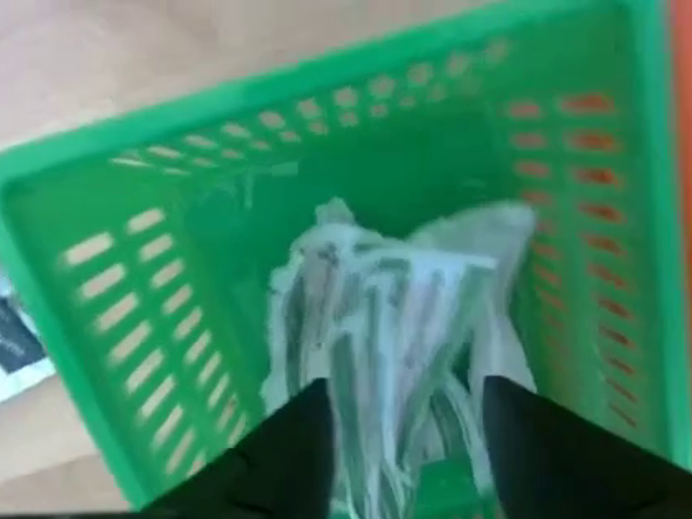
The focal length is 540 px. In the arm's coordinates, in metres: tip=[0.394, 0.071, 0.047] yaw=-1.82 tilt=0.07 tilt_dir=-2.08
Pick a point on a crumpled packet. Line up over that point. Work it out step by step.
Crumpled packet: at (391, 336)
Spot straight below the gripper: (399, 376)
Gap right in the image ≈ -0.002 m
Gap up in the image ≈ 0.010 m
Image right, in the arm's axes = (cos(yaw), sin(yaw)) = (cos(-1.82), sin(-1.82)) = (-0.247, -0.969)
Image up, in the arm's axes = (-sin(yaw), cos(yaw)) = (0.969, -0.247)
Move = gap right · image right + gap up · image up = -0.002 · (-0.247, -0.969) + 0.010 · (0.969, -0.247) = (0.010, -0.001) m
Target = tip + move = (0.394, 0.071) + (0.010, -0.001) = (0.404, 0.070) m
Distance to move = √(0.010² + (-0.001)²) = 0.010 m
Lined up to begin with (within 0.02 m)? 0.010 < 0.02, so yes
